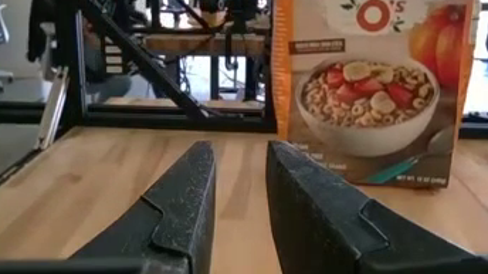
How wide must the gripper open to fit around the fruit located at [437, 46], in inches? 2.3
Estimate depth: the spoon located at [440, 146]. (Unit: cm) 53.6
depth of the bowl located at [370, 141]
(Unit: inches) 21.6
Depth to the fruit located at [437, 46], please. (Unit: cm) 51.2
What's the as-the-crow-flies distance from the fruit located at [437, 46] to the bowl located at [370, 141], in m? 0.131
